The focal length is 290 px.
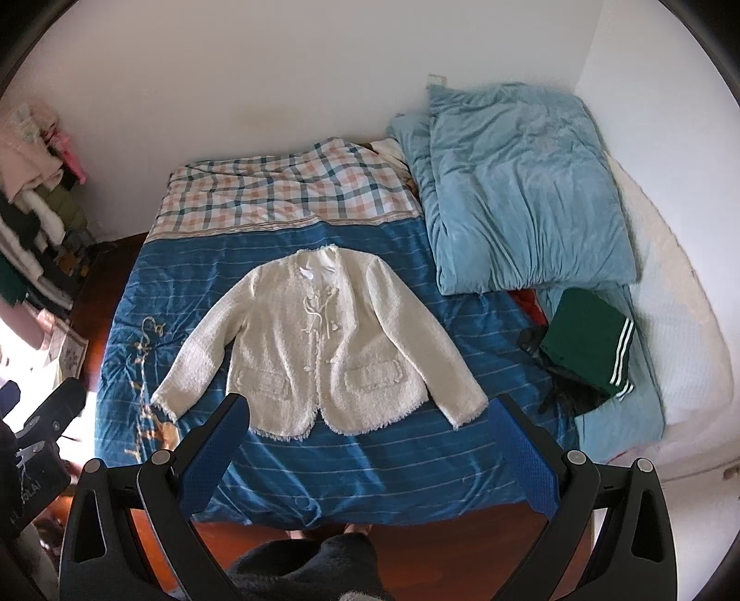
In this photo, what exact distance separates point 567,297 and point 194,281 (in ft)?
4.055

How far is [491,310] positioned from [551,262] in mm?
257

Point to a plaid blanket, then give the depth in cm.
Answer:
(287, 190), 102.2 cm

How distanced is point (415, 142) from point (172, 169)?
1.219 meters

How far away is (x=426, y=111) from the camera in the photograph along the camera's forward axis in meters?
1.053

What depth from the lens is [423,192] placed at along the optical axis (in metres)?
0.999

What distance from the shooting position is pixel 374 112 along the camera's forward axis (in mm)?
1051

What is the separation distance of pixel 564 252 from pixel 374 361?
68.3 centimetres

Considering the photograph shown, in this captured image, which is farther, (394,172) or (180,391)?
(394,172)

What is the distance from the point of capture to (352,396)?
0.671 m

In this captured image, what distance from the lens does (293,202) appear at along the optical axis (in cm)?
99.2

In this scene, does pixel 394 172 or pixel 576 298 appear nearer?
pixel 576 298

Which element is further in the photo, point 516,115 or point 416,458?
point 516,115

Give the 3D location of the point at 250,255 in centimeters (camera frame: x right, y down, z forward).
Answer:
(-39.6, -18.6, 87.0)

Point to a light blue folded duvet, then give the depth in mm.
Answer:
(523,194), 789 mm

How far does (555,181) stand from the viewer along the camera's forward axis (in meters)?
0.775

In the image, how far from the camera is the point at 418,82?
0.924m

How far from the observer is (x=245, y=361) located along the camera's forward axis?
27.33 inches

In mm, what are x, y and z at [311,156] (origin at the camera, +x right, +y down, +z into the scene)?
(-260, -688, 1111)
